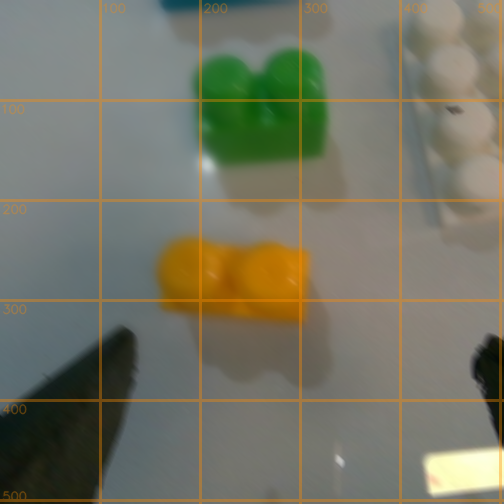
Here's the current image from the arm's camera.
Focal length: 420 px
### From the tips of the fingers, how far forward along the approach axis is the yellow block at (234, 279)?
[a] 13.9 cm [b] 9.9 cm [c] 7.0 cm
c

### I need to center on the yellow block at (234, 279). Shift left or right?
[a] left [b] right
a

